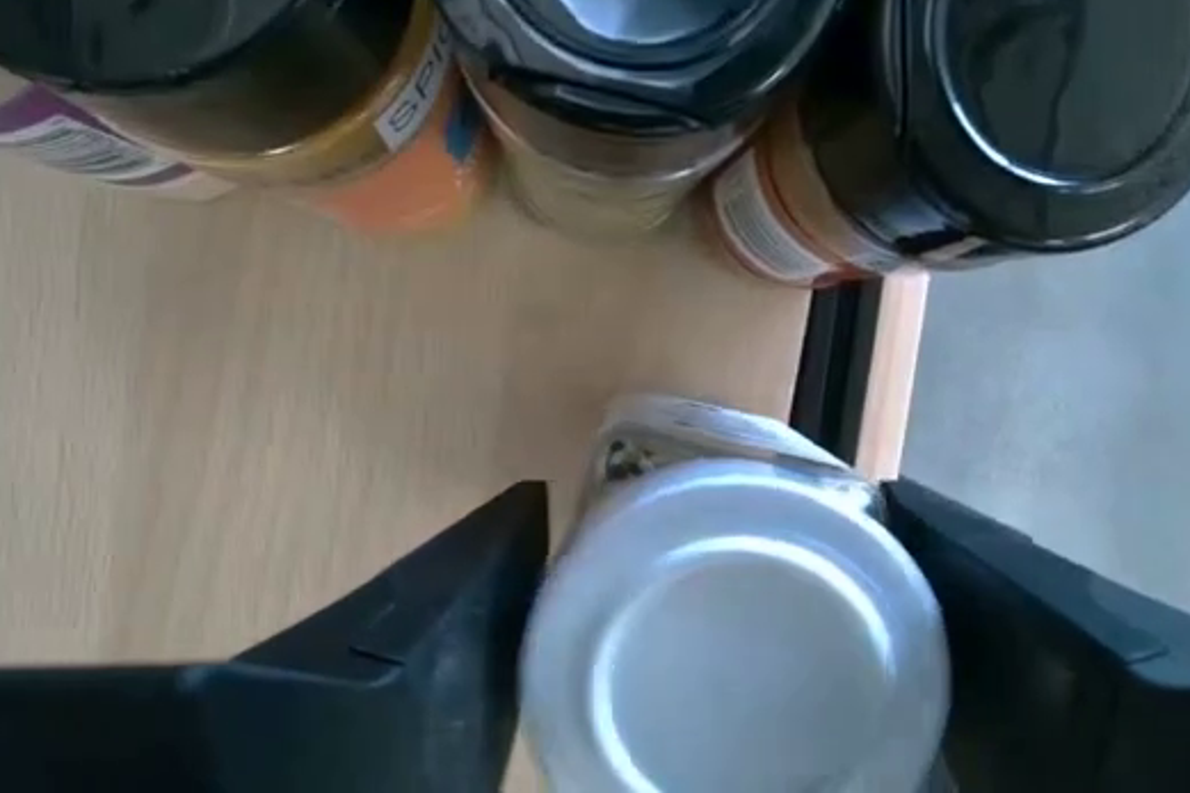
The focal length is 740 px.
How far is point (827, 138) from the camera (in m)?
0.093
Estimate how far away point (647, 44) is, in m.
0.074
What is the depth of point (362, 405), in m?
0.177
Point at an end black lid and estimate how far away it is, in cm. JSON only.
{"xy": [1070, 87], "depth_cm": 8.0}
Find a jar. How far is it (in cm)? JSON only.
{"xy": [1008, 122], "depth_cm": 8.0}
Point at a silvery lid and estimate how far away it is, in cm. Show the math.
Pixel: (738, 670)
Endpoints: (531, 626), (939, 626)
Size in pixels = 939 - 531 = 408 px
Real size: about 4.3 cm
Depth = focal length * real size / size in pixels = 740 * 4.3 / 408 = 7.8 cm
